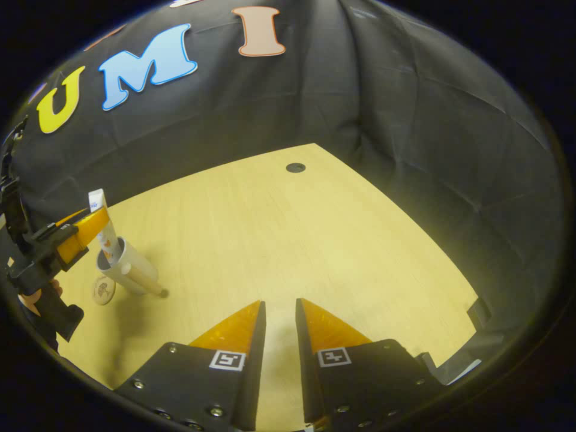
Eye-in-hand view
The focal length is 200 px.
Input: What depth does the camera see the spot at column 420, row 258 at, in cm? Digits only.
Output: 28.7
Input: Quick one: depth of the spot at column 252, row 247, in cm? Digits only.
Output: 33.9
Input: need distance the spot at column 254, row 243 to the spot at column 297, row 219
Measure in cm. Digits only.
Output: 9.9
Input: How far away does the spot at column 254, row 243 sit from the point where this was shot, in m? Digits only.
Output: 0.346
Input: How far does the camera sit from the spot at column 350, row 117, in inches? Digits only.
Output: 23.3
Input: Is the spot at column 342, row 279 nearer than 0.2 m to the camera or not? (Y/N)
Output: N
